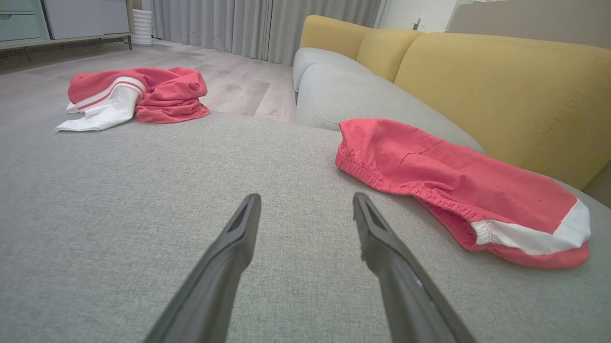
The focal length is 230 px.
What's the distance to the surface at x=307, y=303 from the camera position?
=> Approximately 159 millimetres.
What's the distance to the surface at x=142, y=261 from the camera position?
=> Approximately 159 millimetres.
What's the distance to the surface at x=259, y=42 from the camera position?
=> Approximately 3311 millimetres.
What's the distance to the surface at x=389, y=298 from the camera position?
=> Approximately 71 millimetres.
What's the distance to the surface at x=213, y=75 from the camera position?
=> Approximately 2117 millimetres.
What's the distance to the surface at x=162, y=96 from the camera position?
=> Approximately 336 millimetres.
